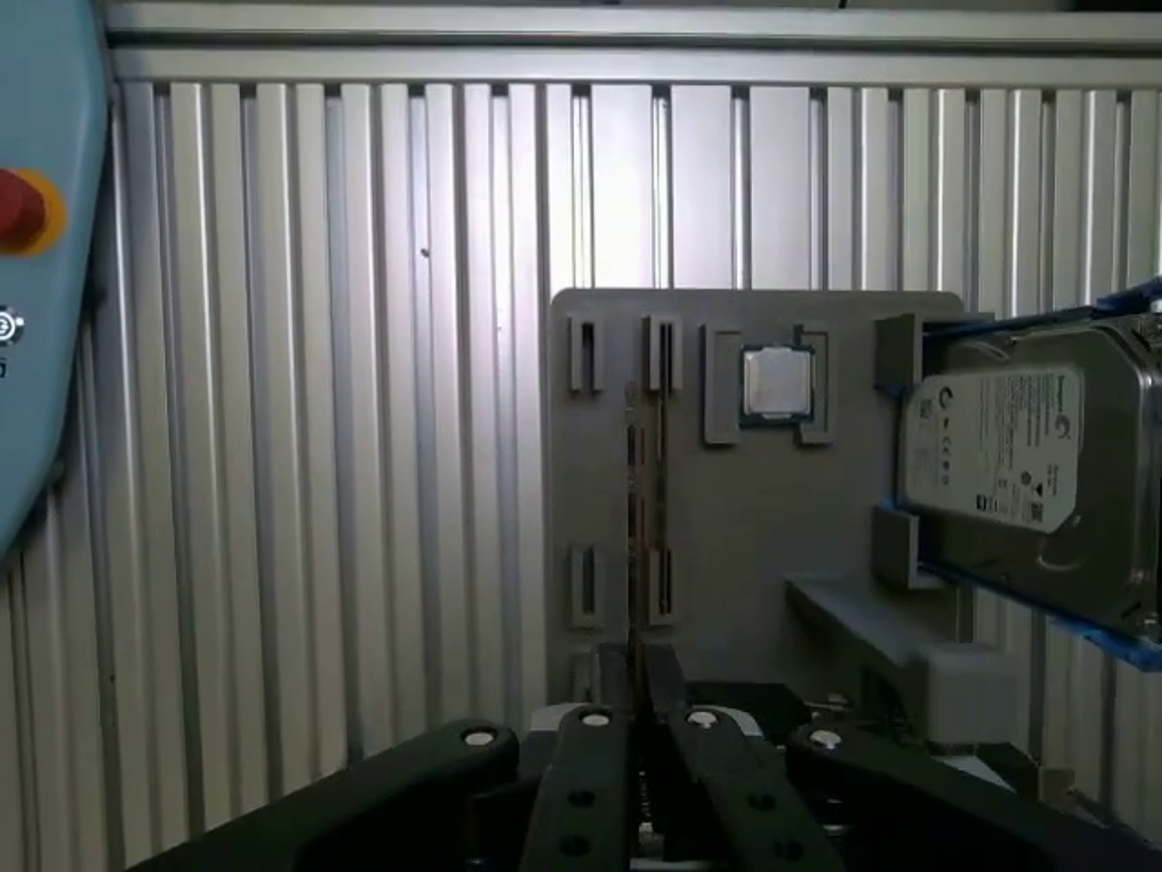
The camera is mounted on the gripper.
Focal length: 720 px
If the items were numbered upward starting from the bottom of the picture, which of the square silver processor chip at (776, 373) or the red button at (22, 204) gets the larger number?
The red button

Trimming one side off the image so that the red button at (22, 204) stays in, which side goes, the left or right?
Right

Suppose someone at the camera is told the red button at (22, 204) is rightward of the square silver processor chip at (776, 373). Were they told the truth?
No

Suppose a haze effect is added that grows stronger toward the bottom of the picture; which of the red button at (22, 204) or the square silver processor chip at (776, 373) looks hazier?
The square silver processor chip

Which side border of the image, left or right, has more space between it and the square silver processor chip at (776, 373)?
Left

